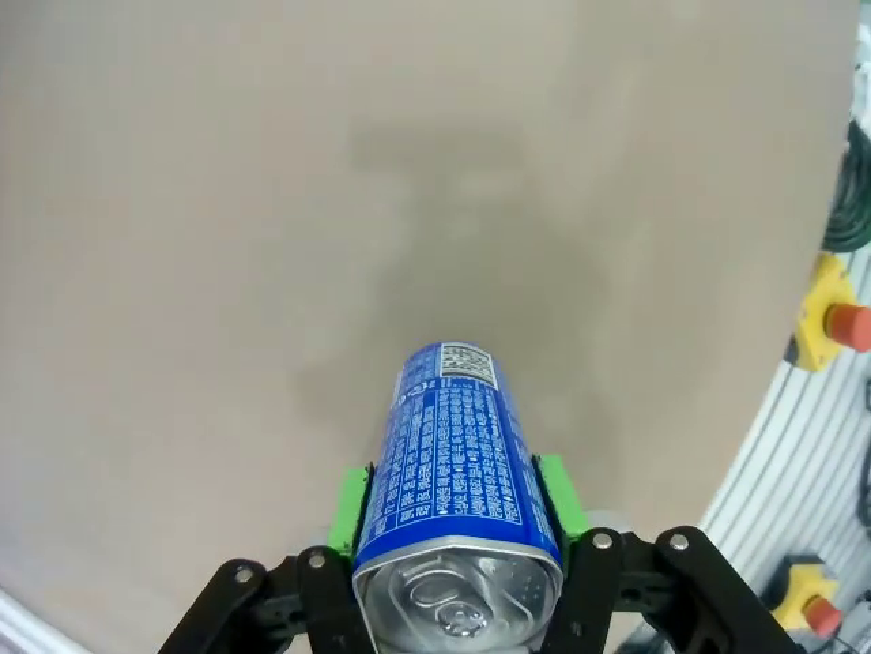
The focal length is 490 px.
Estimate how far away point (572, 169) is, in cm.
22.5
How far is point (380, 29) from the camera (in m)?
0.206
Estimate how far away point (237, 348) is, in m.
0.235
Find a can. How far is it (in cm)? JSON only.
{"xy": [457, 564], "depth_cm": 9.6}
